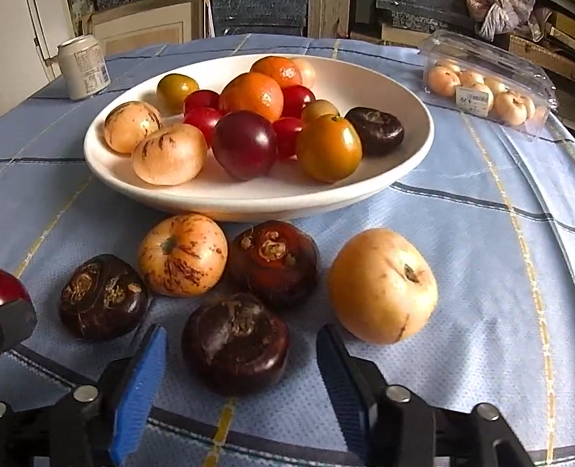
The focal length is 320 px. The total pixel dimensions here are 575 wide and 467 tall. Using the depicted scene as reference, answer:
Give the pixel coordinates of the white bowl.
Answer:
(413, 137)

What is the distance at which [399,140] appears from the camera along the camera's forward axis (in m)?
0.202

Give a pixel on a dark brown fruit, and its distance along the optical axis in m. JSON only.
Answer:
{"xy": [235, 341], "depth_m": 0.110}

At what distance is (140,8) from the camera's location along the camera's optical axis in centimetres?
101.8

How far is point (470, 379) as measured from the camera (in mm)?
117

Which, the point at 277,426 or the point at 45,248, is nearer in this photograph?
the point at 277,426

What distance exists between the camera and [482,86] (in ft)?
0.972

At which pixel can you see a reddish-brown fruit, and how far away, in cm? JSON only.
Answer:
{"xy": [273, 255], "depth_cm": 13.7}

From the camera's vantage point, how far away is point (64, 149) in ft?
0.833

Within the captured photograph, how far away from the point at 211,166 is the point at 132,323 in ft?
0.379

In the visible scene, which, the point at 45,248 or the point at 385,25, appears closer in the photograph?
the point at 45,248

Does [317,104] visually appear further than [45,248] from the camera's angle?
Yes

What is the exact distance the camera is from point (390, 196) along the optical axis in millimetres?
200

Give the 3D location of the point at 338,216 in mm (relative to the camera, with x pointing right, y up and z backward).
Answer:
(29, 10, -184)

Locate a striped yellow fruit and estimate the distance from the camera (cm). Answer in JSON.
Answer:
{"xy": [183, 255], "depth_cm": 12.6}

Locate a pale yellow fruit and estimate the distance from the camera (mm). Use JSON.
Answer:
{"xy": [383, 285], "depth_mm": 112}

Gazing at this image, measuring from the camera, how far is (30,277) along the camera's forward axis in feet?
0.490

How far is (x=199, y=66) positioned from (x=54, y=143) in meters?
0.176

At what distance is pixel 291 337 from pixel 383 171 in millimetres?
114

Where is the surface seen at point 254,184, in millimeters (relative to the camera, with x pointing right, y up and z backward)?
(-20, 30, -192)

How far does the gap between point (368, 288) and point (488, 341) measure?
80mm

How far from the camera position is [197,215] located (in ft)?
0.457
